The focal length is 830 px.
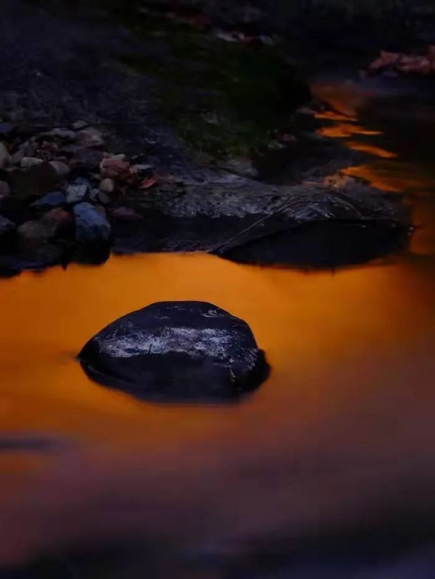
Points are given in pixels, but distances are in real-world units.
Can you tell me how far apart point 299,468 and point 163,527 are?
1.32 ft

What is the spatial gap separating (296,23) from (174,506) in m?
8.78

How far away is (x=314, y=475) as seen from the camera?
2.05 metres

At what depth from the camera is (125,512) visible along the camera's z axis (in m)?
1.89

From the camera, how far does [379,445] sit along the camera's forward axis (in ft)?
7.14

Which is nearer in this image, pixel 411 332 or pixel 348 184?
pixel 411 332

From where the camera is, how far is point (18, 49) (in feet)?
16.9

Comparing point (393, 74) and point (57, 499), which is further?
point (393, 74)

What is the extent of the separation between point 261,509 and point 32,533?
1.70ft

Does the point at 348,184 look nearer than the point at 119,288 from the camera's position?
No

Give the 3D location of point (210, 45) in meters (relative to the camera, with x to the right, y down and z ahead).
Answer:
(-0.05, -1.91, 6.50)

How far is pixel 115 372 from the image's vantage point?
235 centimetres

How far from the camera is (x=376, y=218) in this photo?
372cm

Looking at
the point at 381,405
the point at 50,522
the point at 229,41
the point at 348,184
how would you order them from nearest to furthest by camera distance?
the point at 50,522, the point at 381,405, the point at 348,184, the point at 229,41

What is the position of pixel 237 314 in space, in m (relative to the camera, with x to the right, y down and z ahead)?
(0.07, 0.09, 2.86)

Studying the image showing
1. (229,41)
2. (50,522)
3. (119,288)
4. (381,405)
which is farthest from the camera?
(229,41)

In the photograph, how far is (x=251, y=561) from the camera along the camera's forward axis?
1.76m

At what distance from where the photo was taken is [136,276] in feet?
10.3

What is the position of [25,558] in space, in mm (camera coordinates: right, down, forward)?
(-401, 562, 1734)

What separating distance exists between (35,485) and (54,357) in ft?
2.04

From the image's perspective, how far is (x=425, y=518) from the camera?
1890 millimetres

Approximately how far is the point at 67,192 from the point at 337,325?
1430 mm

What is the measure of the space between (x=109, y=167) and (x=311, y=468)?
226 cm
